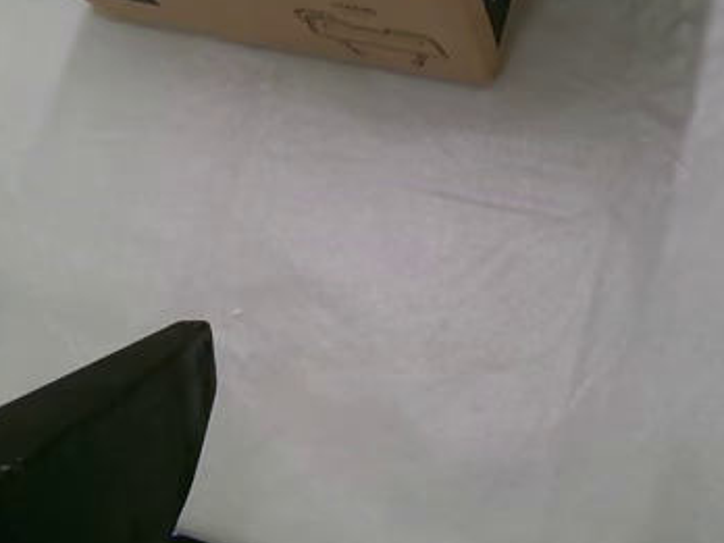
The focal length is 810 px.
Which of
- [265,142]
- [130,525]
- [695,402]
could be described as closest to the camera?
[130,525]

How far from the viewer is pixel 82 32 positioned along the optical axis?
18.01 inches

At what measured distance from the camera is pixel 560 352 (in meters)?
0.362

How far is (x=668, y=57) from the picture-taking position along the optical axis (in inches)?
14.46

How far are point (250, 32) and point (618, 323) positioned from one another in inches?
9.01

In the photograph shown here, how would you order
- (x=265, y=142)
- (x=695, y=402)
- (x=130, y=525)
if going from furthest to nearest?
(x=265, y=142), (x=695, y=402), (x=130, y=525)

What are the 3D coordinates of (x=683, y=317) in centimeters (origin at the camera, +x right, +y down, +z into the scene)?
(14.3, 2.1, 34.9)

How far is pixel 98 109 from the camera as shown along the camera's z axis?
0.447m

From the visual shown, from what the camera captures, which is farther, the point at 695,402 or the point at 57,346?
the point at 57,346

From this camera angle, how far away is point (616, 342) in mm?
356

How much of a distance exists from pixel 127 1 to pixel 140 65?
4.0 centimetres

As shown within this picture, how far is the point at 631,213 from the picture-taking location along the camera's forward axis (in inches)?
14.25

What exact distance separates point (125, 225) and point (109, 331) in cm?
5.5

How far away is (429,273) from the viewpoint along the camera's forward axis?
1.260ft

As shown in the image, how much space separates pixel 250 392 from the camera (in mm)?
400

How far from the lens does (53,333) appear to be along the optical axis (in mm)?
434

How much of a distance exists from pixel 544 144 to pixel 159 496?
31.5 cm

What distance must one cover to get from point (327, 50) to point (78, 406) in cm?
34.1

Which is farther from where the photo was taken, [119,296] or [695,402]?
[119,296]

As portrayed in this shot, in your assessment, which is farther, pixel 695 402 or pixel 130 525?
pixel 695 402

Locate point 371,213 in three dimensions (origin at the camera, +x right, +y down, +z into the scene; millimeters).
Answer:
(5, -29, 396)

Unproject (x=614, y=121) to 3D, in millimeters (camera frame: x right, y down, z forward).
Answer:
(120, -71, 370)

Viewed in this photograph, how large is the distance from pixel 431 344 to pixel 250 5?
17.7 cm
